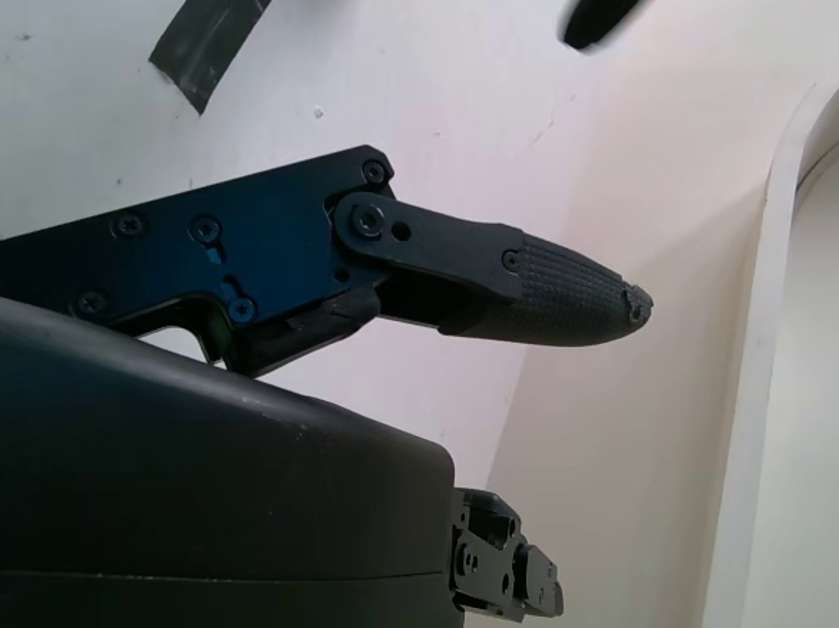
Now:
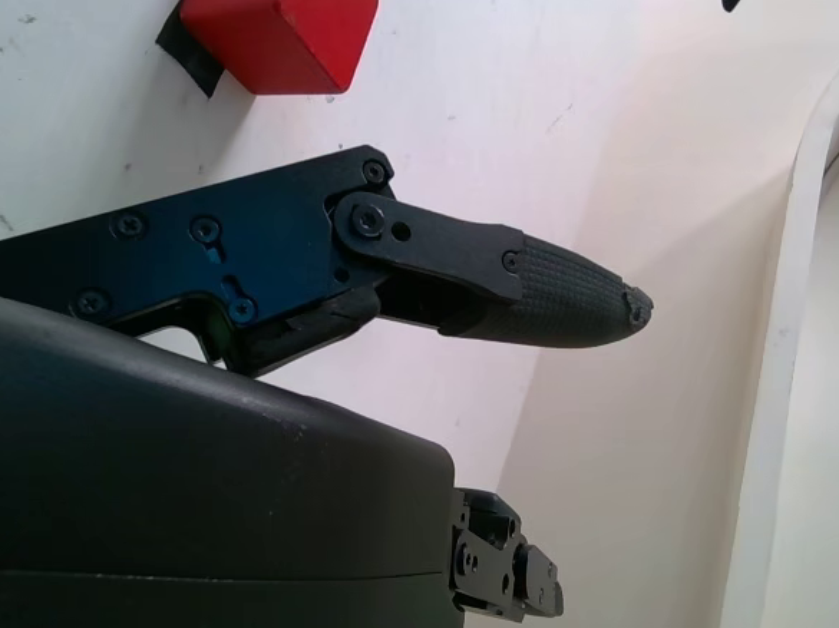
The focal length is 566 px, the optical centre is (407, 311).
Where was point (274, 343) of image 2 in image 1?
on the gripper
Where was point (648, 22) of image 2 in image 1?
[628, 41]
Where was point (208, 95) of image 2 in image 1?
[200, 110]
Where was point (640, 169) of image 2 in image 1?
[620, 184]
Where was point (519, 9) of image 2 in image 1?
[503, 28]
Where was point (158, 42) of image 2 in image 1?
[151, 60]
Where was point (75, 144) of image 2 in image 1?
[68, 157]
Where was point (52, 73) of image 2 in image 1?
[46, 89]
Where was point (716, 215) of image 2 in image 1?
[694, 229]
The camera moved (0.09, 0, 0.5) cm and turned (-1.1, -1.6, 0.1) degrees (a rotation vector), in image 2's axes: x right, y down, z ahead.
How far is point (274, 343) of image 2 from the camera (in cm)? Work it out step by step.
Same point in image 1: it moves with the camera, so can't triangulate
Estimated depth ≈ 8.4 cm
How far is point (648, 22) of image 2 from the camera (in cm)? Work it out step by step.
Same point in image 1: (628, 41)
Lens distortion: small
Corrected for the turn = (628, 41) rotated by (1.1, 1.6, -0.1) degrees = (648, 24)
Parallax in y = 24 − 22 = 2 px, too small to triangulate
Estimated depth ≈ 82.0 cm
